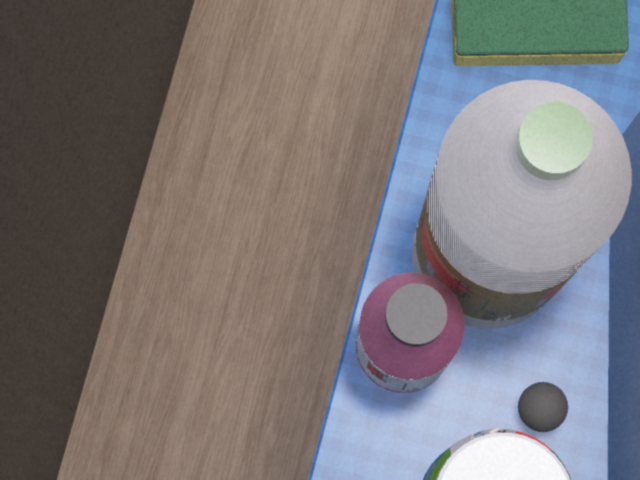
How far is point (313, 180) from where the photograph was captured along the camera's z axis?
193.5 centimetres

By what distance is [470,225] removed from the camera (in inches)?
31.82

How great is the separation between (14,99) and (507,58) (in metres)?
0.378

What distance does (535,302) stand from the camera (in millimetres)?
946

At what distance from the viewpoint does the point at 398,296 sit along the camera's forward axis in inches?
35.10

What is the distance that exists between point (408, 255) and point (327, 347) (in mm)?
862

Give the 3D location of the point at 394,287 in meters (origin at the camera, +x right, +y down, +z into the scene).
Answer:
(0.038, 0.024, 0.923)

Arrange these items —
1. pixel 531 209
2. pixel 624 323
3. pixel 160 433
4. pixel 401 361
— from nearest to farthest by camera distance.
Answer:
pixel 531 209 → pixel 401 361 → pixel 624 323 → pixel 160 433

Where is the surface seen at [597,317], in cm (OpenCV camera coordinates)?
(15.9, 4.5, 104.5)

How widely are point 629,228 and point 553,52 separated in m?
0.121

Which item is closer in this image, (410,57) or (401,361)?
(401,361)

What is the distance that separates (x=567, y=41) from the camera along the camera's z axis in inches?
40.92

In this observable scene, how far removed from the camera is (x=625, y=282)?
98.9 centimetres

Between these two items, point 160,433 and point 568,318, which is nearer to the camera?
point 568,318

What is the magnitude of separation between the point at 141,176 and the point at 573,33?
3.087 ft

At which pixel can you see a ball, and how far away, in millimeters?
(543, 407), 1009 millimeters

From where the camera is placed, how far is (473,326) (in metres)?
1.042

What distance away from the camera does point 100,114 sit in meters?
1.590
